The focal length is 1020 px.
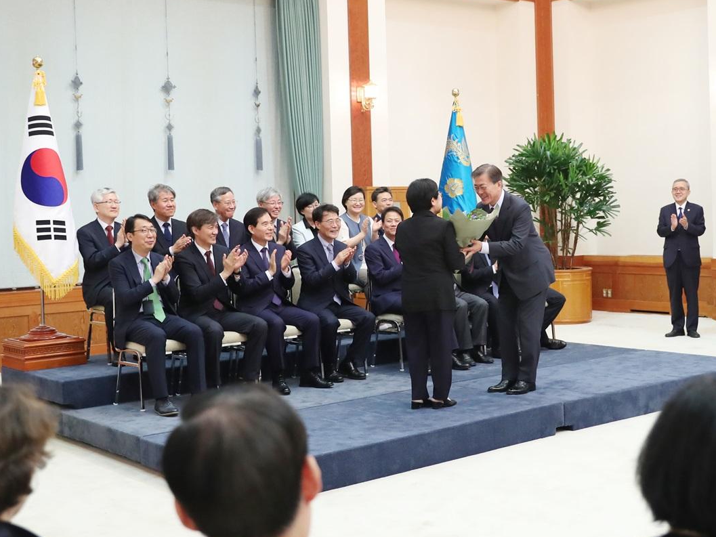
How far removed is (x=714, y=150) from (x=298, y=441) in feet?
30.8

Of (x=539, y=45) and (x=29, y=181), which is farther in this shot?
(x=539, y=45)

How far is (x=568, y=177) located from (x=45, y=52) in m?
4.88

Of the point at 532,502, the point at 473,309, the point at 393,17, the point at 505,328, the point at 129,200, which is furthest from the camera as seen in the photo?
the point at 393,17

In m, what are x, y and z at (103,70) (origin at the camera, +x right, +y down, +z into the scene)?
(-2.11, -1.67, 8.76)

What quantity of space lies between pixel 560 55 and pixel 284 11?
3382 mm

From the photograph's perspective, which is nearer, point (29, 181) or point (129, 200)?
point (29, 181)

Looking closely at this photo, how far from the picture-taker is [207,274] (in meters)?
5.99

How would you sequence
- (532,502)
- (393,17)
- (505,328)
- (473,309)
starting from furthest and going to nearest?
(393,17) > (473,309) > (505,328) > (532,502)

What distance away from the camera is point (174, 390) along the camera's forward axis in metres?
6.33

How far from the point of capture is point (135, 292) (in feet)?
18.7

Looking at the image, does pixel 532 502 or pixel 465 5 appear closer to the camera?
pixel 532 502

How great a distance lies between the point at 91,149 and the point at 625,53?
5.77m

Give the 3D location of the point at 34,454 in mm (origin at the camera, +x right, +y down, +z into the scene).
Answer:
(-436, 252, 1442)

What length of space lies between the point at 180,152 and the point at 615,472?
18.6 ft

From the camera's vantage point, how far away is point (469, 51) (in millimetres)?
11111

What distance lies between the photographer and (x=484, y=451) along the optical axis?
201 inches

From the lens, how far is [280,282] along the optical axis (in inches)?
257

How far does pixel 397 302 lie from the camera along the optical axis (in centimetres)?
693

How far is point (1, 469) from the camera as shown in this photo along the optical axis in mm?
1392

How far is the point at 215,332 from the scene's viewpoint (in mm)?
5838

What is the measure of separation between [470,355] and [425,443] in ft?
8.15

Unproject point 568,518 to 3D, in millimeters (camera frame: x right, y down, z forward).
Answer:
(815, 967, 3906)
